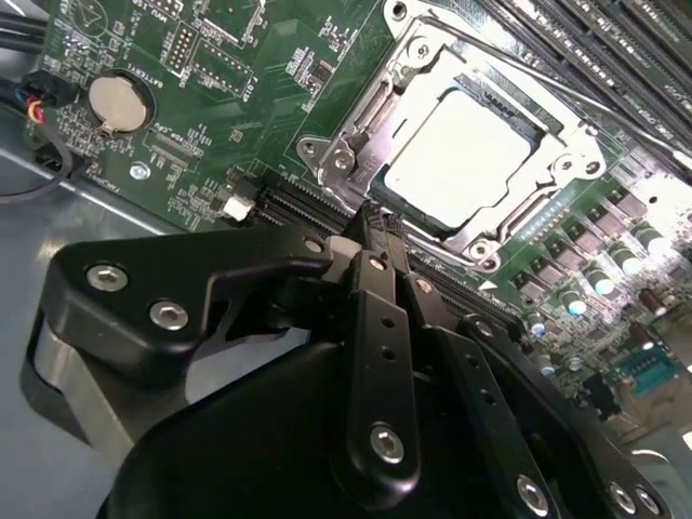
does the coin battery at column 112, row 101 exceed 20 cm in distance from the camera
Answer yes or no.
No.
For this image, is the surface at column 98, row 446 less than 3 cm away from the camera? Answer yes or no.
No.
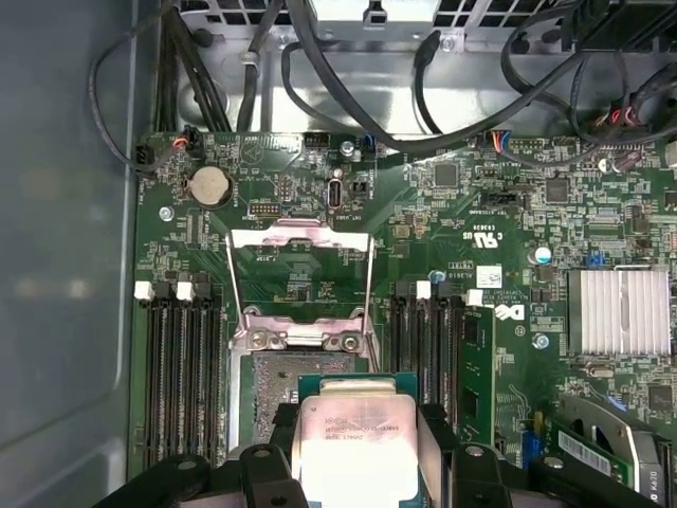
does the cover at column 299, row 231 exceed 12 cm in distance from the camera
Answer yes or no.
Yes.
For this image, is the surface at column 571, row 466 less than 20 cm away from the camera? Answer yes or no.
Yes.
